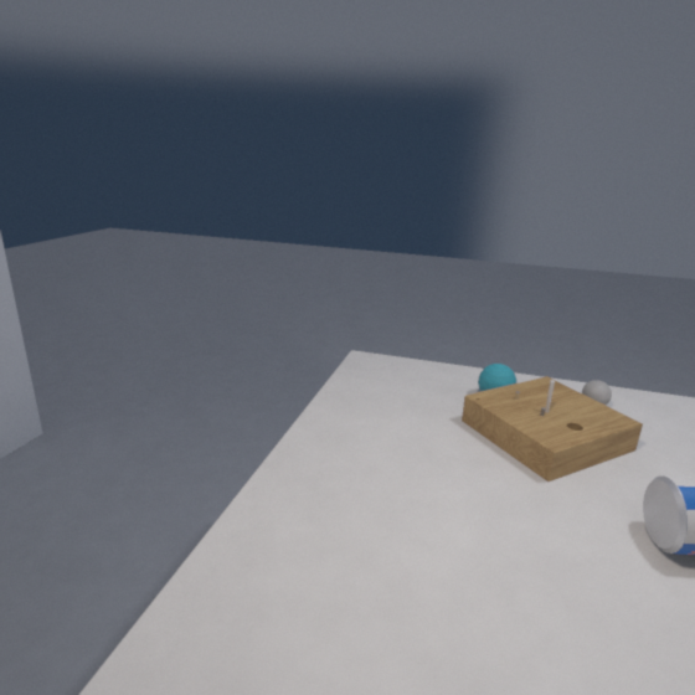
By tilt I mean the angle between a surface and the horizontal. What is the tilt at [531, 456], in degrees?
90

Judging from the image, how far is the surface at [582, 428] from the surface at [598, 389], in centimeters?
15.0

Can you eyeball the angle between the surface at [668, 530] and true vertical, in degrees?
0

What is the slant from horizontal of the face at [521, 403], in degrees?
2

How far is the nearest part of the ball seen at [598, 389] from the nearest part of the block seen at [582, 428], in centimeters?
3.7

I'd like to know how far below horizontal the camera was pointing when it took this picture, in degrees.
21

